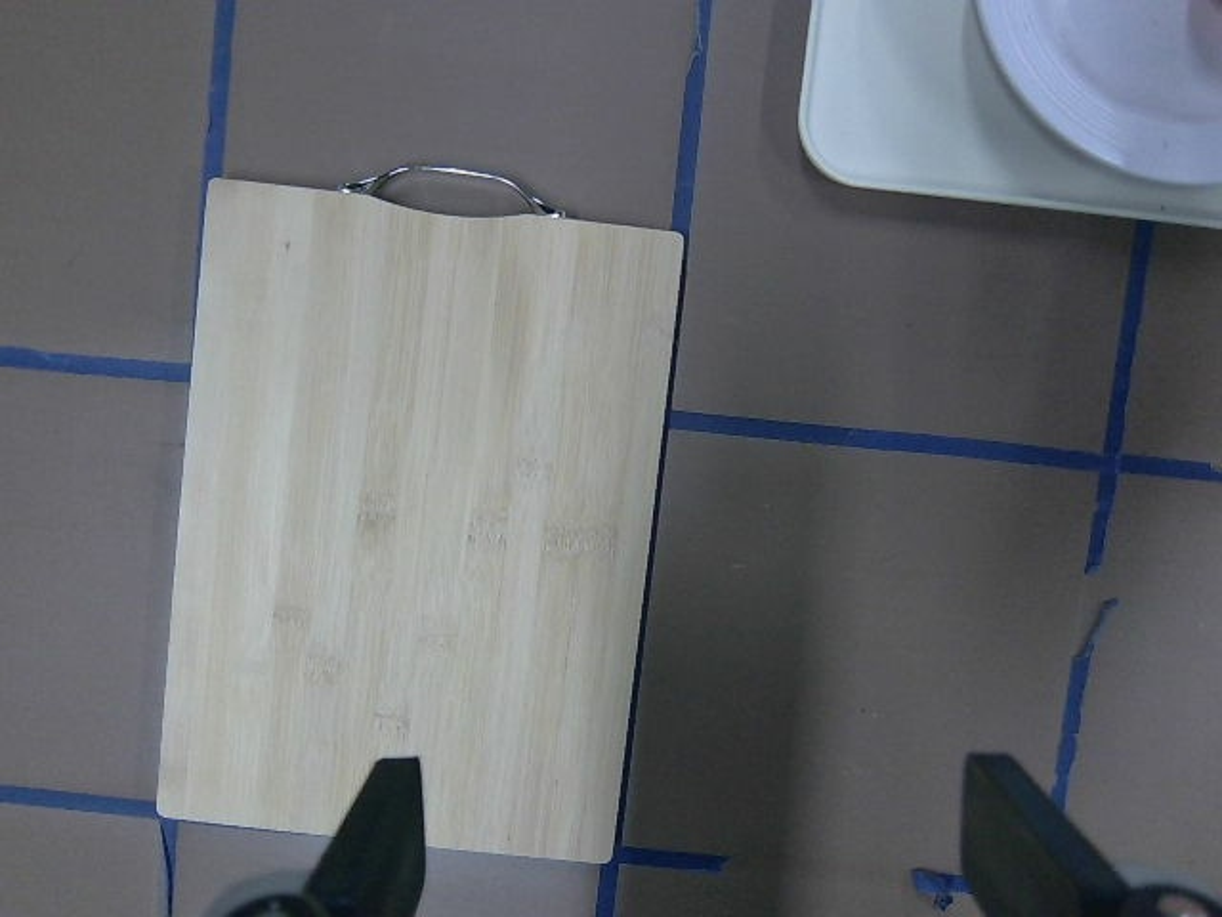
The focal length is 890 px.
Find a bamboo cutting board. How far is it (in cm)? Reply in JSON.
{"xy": [430, 392], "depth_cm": 45.2}
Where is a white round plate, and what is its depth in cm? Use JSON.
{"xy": [1121, 75], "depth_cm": 45.2}
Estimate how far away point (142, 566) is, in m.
0.470
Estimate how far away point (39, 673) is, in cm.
47.4
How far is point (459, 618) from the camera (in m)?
0.461
